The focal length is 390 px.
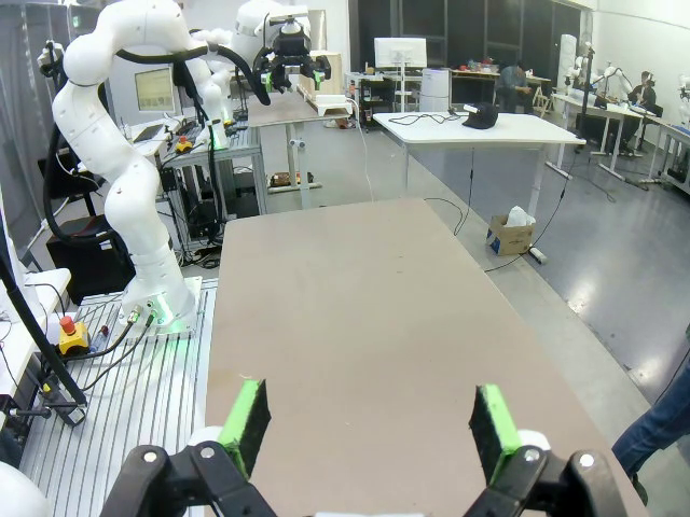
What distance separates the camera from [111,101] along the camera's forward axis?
14.695 feet

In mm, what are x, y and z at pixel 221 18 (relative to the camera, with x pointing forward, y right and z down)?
(4428, -1717, -3597)

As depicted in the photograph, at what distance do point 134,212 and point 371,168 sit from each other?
3.227 meters

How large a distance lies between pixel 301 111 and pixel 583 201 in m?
2.662

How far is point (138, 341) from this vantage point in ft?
2.838

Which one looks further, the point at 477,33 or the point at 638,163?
the point at 477,33

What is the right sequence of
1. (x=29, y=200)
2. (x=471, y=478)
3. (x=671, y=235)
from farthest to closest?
(x=29, y=200) → (x=671, y=235) → (x=471, y=478)

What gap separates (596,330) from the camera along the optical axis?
181.1 centimetres

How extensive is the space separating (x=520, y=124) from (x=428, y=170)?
161.0cm

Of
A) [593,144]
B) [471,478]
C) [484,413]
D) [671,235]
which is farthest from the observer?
[593,144]

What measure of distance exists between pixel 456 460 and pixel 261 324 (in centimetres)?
43.6

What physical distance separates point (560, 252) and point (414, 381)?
2.320 metres

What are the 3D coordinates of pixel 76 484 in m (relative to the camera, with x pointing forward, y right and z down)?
(0.556, -0.530, 0.414)

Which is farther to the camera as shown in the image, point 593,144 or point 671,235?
point 593,144

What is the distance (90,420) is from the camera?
68.4 centimetres

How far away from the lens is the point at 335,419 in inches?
22.06

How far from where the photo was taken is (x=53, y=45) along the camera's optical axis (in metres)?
1.455

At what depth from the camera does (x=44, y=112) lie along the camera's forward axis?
3.069m

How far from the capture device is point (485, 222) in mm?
2776

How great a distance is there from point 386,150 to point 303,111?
2198 mm

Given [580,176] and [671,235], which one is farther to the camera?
[580,176]

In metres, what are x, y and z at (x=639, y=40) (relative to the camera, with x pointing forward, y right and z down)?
(3.674, 4.289, -3.405)

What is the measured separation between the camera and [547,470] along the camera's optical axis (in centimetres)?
8.6
